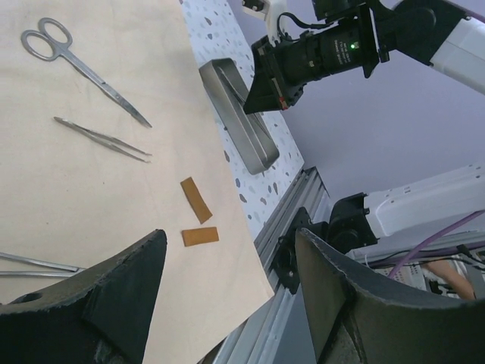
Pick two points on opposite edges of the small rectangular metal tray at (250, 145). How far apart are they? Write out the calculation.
True size ≈ 20.4 cm
Opposite edges: (212, 61), (267, 169)
Apparent size = √((267 - 212)² + (169 - 61)²) = 121 px
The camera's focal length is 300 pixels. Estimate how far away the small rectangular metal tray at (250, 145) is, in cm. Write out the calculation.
Depth = focal length × true size / apparent size = 300 × 20.4 / 121 = 50.6 cm
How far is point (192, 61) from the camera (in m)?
0.464
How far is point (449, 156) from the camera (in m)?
0.664
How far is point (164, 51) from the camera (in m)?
0.413
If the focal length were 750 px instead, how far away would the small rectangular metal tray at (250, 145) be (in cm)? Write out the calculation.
Depth = focal length × true size / apparent size = 750 × 20.4 / 121 = 126.4 cm
